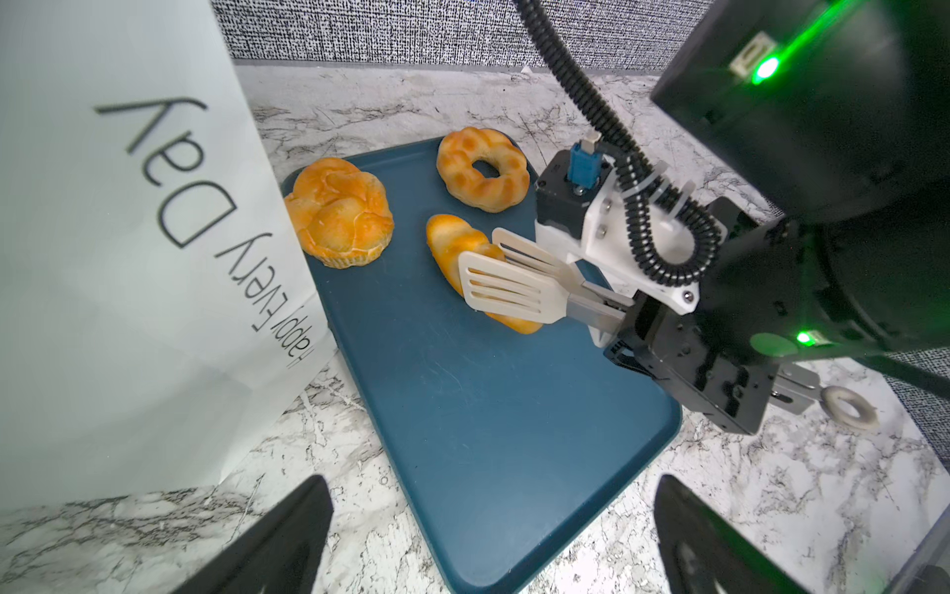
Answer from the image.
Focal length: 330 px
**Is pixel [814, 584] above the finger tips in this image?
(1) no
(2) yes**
1

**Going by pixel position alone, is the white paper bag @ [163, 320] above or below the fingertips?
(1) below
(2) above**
2

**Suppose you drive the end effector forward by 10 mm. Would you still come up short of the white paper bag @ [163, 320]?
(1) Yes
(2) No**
1

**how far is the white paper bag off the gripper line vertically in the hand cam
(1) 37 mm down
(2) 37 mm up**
2

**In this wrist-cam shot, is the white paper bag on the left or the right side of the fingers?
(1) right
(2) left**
2

